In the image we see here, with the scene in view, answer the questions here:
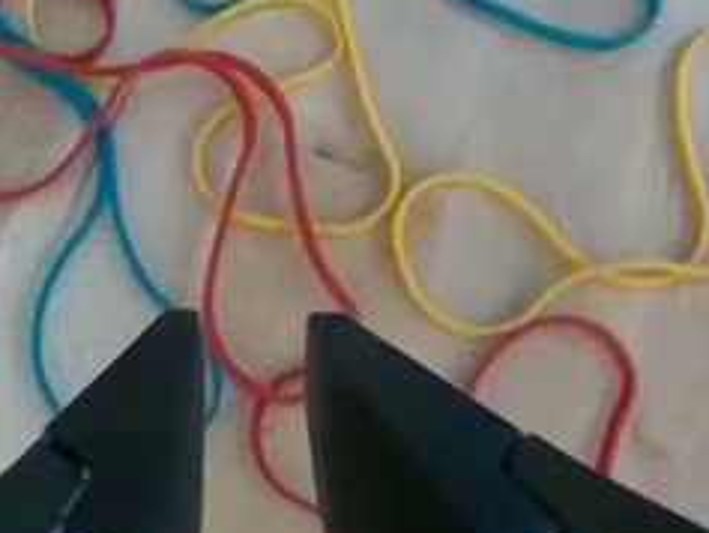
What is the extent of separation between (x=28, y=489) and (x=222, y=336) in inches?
5.65

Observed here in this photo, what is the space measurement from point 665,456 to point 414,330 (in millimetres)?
59

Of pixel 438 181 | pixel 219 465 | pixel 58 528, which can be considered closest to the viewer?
pixel 58 528

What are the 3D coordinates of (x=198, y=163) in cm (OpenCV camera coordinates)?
(-3.5, -2.3, 21.7)

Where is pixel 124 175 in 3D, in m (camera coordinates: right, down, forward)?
(-0.051, -0.020, 0.212)

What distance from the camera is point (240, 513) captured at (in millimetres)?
197

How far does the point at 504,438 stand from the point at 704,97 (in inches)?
7.86

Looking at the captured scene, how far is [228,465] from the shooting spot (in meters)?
0.199

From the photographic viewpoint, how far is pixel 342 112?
0.230 metres

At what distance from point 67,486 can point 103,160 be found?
15.5cm

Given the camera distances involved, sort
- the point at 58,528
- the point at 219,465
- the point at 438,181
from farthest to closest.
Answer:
the point at 438,181 > the point at 219,465 > the point at 58,528

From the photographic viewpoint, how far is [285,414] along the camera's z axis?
20.5 cm

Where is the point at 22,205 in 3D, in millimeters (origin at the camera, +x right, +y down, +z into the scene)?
(-72, -13, 203)

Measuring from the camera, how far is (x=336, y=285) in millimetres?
215

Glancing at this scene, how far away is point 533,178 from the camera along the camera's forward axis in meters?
0.238

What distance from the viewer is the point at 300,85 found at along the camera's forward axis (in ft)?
0.753

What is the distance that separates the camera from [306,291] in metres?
0.215

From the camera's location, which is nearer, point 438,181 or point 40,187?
point 40,187

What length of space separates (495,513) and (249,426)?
0.455ft

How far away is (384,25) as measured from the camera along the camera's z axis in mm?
240

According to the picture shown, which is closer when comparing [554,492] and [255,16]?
[554,492]

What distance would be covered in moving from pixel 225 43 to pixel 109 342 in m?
0.077

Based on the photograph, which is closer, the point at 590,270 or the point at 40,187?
the point at 40,187
